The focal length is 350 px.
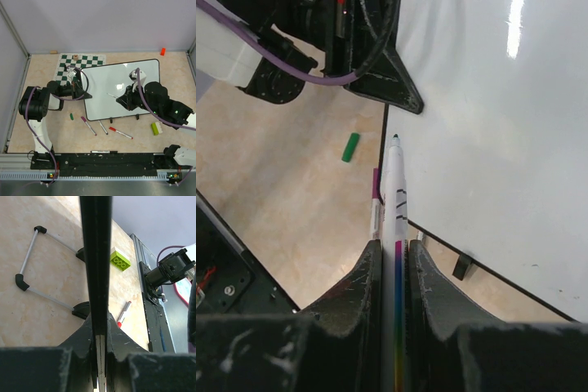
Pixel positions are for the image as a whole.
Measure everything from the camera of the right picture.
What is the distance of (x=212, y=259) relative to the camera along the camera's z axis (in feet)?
1.70

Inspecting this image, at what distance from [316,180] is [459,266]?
0.24 meters

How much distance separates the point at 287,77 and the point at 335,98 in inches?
5.74

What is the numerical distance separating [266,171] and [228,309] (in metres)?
0.20

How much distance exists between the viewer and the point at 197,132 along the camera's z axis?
2.067 feet

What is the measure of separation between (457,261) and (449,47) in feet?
0.74

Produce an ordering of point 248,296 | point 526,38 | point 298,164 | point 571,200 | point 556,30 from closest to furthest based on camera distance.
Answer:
point 556,30 < point 526,38 < point 571,200 < point 248,296 < point 298,164

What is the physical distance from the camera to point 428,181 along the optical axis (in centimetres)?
41.2

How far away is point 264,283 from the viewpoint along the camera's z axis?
0.49m

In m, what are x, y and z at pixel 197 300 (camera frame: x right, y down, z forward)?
(-0.280, 0.150, 0.516)

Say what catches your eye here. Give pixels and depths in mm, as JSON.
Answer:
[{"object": "white marker", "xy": [395, 192], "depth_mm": 153}]

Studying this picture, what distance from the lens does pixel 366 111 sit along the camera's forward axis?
0.51 meters

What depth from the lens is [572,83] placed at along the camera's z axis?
27.1 centimetres

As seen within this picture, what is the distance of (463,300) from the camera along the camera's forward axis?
0.272ft

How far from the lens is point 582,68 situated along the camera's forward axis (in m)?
0.26

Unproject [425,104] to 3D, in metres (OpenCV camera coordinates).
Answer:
(0.033, -0.089, 0.344)

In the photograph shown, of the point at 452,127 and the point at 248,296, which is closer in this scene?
the point at 452,127

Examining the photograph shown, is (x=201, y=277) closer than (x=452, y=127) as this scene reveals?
No
